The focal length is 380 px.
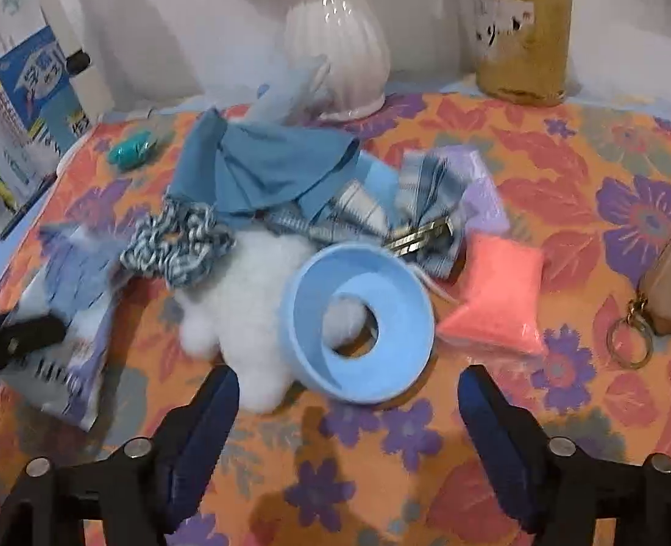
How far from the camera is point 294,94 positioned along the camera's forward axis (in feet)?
0.693

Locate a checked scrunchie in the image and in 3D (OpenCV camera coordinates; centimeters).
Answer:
(178, 243), at (-7.5, -1.4, 16.9)

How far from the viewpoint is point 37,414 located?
0.184 m

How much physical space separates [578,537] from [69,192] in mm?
489

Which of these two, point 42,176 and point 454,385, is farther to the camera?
point 42,176

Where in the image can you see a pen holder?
[522,36]

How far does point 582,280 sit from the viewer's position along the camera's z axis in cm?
17.8

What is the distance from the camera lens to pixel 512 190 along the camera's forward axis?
0.230 metres

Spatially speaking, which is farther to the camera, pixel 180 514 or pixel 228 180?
pixel 228 180

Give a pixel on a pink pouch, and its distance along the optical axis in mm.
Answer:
[501, 298], 162 mm

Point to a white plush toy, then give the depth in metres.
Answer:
(245, 310), 0.163 metres

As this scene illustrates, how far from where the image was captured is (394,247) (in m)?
0.186

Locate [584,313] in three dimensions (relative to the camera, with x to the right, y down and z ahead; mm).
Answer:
(131, 22, 166)

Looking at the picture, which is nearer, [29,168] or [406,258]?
[406,258]

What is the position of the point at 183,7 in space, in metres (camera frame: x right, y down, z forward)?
(-0.192, -0.330, 0.353)

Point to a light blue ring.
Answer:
[361, 323]

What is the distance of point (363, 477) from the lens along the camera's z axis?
0.143 metres

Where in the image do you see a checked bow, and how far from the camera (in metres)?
(415, 201), 0.188 metres

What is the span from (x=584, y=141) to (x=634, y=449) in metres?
0.242

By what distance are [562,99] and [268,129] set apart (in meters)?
0.291

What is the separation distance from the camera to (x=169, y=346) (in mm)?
203

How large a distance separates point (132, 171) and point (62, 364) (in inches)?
9.66

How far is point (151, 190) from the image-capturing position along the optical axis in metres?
0.311
